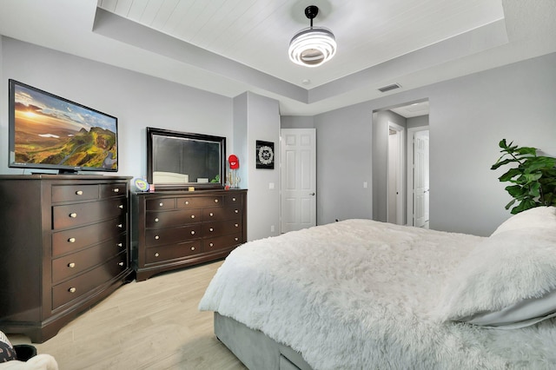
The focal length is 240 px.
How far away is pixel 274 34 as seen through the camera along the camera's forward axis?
2754mm

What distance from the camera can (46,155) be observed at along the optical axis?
84.3 inches

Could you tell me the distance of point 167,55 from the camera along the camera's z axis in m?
2.79

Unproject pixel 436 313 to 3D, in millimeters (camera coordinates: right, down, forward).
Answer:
(558, 451, 855)

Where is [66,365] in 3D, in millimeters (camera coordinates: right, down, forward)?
(-1329, 1132, 1528)

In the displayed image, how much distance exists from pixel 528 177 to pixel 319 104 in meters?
3.04

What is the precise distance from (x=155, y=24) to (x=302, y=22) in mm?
1567

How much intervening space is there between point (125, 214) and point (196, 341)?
1.70 metres

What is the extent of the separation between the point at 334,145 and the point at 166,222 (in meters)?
3.35

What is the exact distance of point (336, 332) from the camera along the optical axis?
36.9 inches

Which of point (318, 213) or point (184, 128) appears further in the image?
point (318, 213)

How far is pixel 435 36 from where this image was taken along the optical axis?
9.23 ft

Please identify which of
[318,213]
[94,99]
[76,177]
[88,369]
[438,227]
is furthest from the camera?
[318,213]

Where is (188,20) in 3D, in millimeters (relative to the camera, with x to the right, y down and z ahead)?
(-925, -1710, 2527)

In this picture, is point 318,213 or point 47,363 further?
point 318,213

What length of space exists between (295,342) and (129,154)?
10.1 feet

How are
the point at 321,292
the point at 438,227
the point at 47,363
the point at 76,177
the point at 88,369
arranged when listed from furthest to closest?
the point at 438,227, the point at 76,177, the point at 88,369, the point at 321,292, the point at 47,363

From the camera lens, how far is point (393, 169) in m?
5.28

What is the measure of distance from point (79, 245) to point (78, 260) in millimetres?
122

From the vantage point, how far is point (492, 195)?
3088mm

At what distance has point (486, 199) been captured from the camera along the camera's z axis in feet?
10.3

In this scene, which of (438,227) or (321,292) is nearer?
(321,292)

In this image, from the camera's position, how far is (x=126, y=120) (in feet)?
10.2
